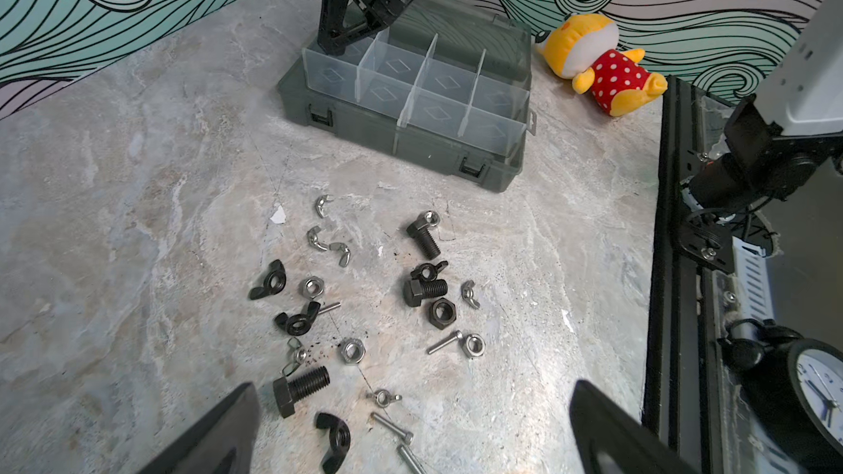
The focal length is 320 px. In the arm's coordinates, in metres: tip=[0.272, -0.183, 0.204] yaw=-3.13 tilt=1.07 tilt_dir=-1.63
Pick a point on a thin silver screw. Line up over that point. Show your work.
Thin silver screw: pixel (455, 337)
Where the gripper would land: (385, 421)
Offset right in the picture ≈ 0.063 m
Offset up in the picture ≈ 0.062 m
Picture right, in the arm's axes = (cos(yaw), sin(yaw)) = (cos(-3.13), sin(-3.13)) = (-1.000, -0.012)
Picture up, in the arm's axes = (-sin(yaw), cos(yaw)) = (0.012, -1.000)
Move = offset right · picture right + offset up · picture up = 0.063 · (-1.000, -0.012) + 0.062 · (0.012, -1.000) = (-0.062, -0.063) m
Goal = tip + move = (0.272, -0.183) + (-0.062, -0.063) = (0.210, -0.246) m
Length of the move = √((-0.062)² + (-0.063)²) = 0.088 m
Lined up to begin with (within 0.02 m)? 0.088 ≥ 0.02, so no
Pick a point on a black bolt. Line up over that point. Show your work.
Black bolt: pixel (292, 390)
Where the gripper would land: (385, 421)
Offset right in the picture ≈ -0.073 m
Offset up in the picture ≈ 0.018 m
Picture right, in the arm's axes = (cos(yaw), sin(yaw)) = (cos(-3.13), sin(-3.13)) = (-1.000, -0.012)
Picture up, in the arm's axes = (-sin(yaw), cos(yaw)) = (0.012, -1.000)
Move = offset right · picture right + offset up · picture up = -0.073 · (-1.000, -0.012) + 0.018 · (0.012, -1.000) = (0.073, -0.017) m
Goal = tip + move = (0.272, -0.183) + (0.073, -0.017) = (0.345, -0.200) m
Length of the move = √(0.073² + (-0.017)²) = 0.075 m
Lined up to begin with (within 0.02 m)? 0.075 ≥ 0.02, so no
